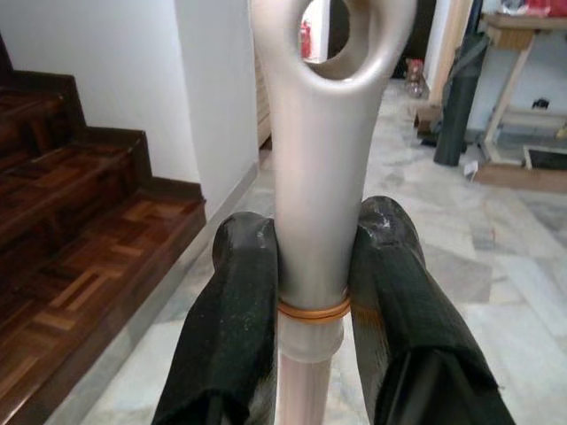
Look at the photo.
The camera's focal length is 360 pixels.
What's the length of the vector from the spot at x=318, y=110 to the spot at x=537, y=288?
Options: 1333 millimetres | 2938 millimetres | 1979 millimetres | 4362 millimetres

1333 millimetres

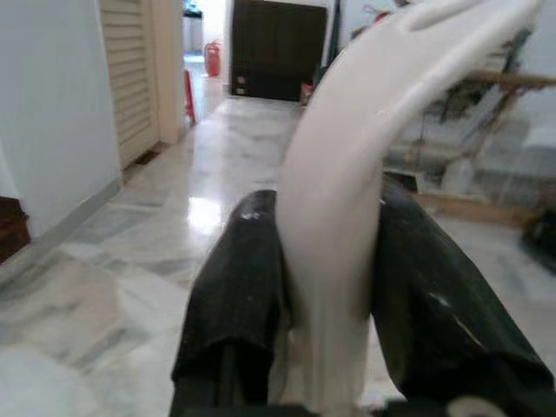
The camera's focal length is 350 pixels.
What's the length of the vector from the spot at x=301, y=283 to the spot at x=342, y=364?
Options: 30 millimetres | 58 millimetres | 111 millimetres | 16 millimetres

30 millimetres

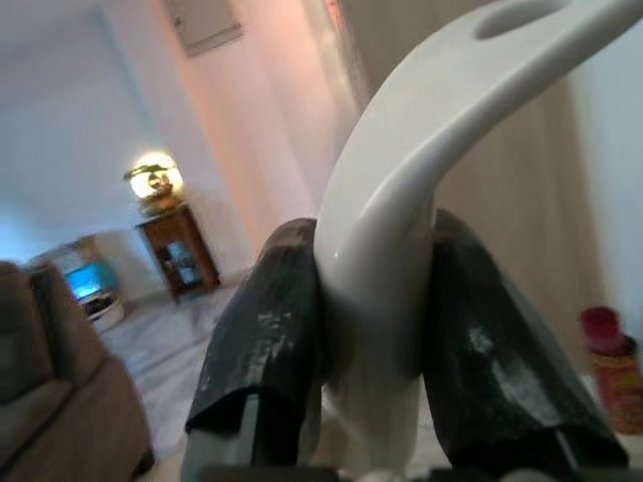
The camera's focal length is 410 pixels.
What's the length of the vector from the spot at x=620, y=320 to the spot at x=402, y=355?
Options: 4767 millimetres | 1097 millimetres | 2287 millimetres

1097 millimetres

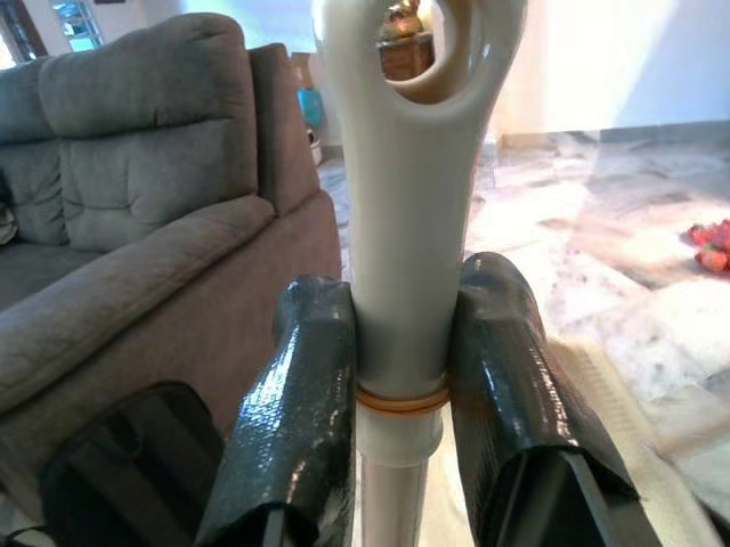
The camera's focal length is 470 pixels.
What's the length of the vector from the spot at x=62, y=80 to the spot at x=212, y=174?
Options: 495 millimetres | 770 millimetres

495 millimetres

